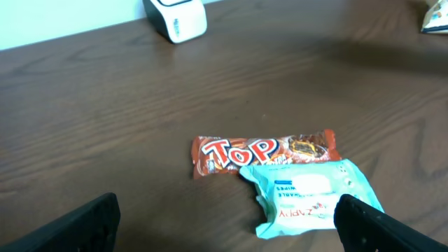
Measured only along the gripper's pointing direction, how far away from the fingertips is the green wipes pack at (x=301, y=189)?
9.2 cm.
fingertips—the red Top chocolate bar at (x=220, y=154) distance?
16.2 cm.
how far ahead of the gripper tips is the white barcode scanner at (x=176, y=16) along its axis
38.6 cm.
Does the hand have to go higher or lower in its camera image to point at the white barcode scanner at (x=176, y=16)?
Up.
Quick one: lateral offset from the jaws to the white barcode scanner at (x=176, y=16)?
8.9 cm left.
